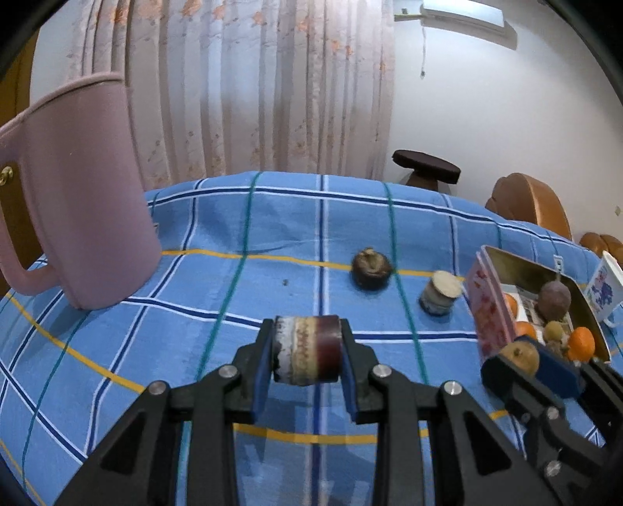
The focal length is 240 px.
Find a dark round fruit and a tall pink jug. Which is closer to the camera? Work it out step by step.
Dark round fruit: at (373, 269), depth ≈ 20.8 cm
Tall pink jug: at (117, 250), depth ≈ 17.1 cm
Depths: 17.1 < 20.8
Closer: tall pink jug
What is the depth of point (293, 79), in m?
0.912
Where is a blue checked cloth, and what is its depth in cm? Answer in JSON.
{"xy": [303, 454], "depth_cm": 10.4}
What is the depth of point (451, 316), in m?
0.190
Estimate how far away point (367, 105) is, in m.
1.552
